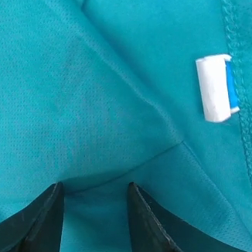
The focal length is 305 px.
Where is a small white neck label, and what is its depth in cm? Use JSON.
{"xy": [215, 90], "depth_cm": 12.6}
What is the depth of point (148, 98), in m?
0.130
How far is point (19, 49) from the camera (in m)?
0.132
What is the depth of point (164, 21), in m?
0.122
